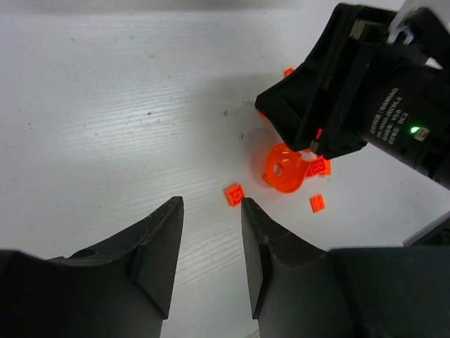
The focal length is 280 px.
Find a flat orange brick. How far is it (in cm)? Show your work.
Pixel: (234, 194)
Endpoints: (226, 199), (243, 190)
Size in the image = sqrt((243 - 226)^2 + (199 - 190)^2) = 19 px
Actual size: about 1.8 cm
Distance = focal length * actual size / size in the image = 280 * 1.8 / 19 = 26.5 cm
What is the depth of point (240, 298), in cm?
24.4
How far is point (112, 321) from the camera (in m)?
0.06
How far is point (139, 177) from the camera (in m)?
0.21
